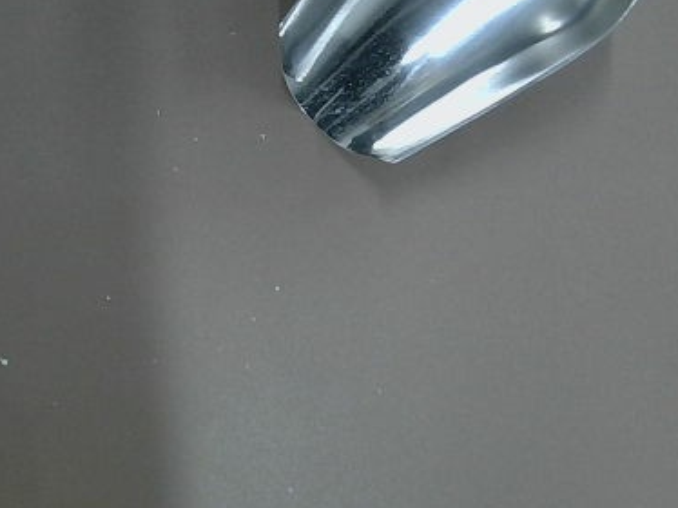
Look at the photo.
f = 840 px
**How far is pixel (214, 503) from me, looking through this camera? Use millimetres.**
358 mm

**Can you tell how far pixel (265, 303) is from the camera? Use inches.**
13.7 in

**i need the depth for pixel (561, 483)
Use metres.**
0.366 m

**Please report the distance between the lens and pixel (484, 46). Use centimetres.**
31.7 cm

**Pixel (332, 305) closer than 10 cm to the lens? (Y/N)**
N

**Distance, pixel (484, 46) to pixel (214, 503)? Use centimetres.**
21.7 cm

